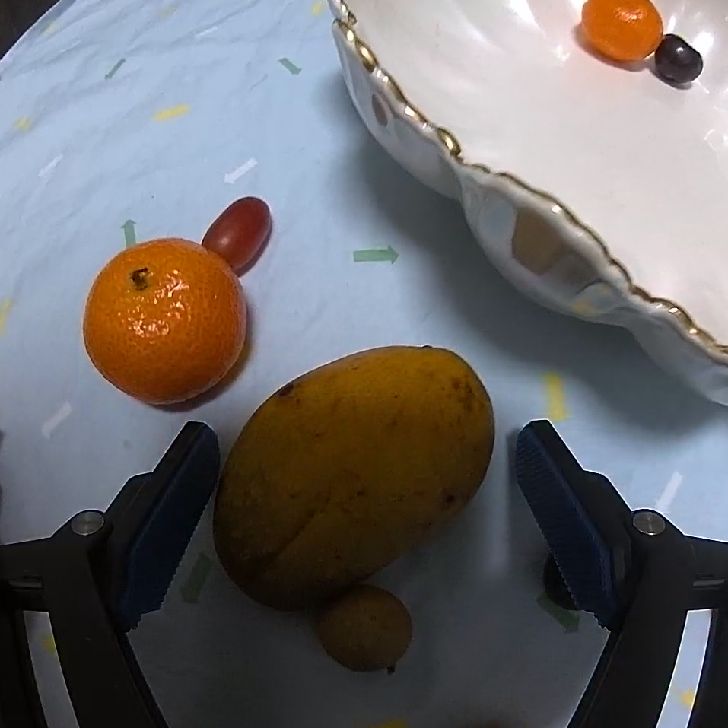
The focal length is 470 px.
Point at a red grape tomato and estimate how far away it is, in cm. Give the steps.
Position in the image: (239, 232)
Edges: (221, 213), (264, 250)
Size in pixels = √((264 − 221)² + (250 − 213)²) = 57 px
Real size ≈ 1.8 cm
Distance from the camera = focal length × real size / size in pixels = 470 × 1.8 / 57 = 14.8 cm
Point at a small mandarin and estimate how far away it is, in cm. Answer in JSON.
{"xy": [620, 22], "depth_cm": 17.9}
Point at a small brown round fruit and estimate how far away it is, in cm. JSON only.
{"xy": [365, 627], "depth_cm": 8.4}
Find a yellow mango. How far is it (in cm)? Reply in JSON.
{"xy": [354, 472], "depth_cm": 8.9}
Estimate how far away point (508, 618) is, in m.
0.098
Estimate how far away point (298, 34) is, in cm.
21.5
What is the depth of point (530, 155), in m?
0.166
